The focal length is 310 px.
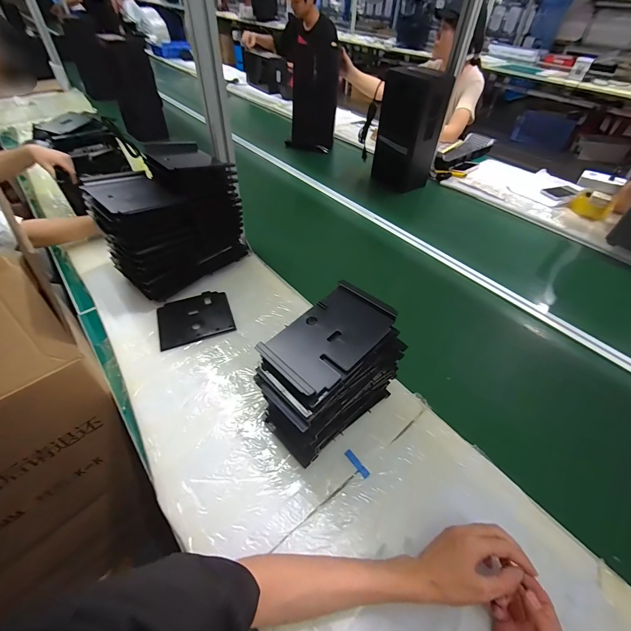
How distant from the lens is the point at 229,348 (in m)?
0.65

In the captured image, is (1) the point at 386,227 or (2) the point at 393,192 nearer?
(1) the point at 386,227

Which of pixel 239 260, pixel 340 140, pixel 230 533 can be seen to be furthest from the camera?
pixel 340 140

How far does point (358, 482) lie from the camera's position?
49.0 cm

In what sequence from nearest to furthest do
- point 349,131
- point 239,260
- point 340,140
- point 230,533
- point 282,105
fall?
point 230,533, point 239,260, point 340,140, point 349,131, point 282,105

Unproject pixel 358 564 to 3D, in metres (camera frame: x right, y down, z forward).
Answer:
(0.054, 0.309, 0.389)

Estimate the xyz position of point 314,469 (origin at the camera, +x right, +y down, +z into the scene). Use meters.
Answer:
(-0.001, 0.244, 0.498)

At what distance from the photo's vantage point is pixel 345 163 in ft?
4.72

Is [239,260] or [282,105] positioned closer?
[239,260]

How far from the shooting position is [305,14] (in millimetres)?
2028

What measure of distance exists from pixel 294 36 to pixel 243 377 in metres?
2.59

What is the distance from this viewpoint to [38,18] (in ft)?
5.19

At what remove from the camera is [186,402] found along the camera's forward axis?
22.75 inches

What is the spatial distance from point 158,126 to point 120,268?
1101mm

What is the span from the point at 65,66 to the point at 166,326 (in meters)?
2.18

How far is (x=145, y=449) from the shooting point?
0.52 m

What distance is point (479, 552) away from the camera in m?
0.37

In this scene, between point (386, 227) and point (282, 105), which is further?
point (282, 105)

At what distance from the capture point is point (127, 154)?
1.10 m

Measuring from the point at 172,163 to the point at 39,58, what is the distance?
1945 millimetres

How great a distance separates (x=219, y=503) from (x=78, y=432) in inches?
13.13

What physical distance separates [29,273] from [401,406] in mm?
652

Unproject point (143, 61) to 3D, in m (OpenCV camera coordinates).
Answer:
(-0.715, -1.055, 1.302)
